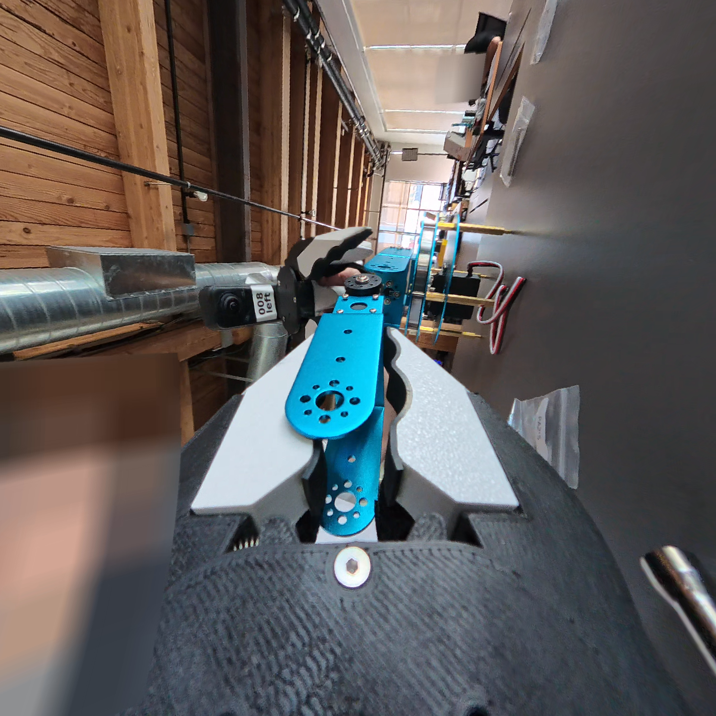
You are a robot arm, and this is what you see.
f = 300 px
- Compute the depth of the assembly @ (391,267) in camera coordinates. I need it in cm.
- 18.8 centimetres.
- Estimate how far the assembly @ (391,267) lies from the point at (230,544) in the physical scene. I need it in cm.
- 16.6 centimetres.
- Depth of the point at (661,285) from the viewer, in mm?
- 87 millimetres.
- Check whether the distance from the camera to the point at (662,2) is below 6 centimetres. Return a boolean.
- False
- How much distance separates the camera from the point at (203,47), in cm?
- 282.2 centimetres.
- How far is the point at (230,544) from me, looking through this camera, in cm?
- 5.7 centimetres.
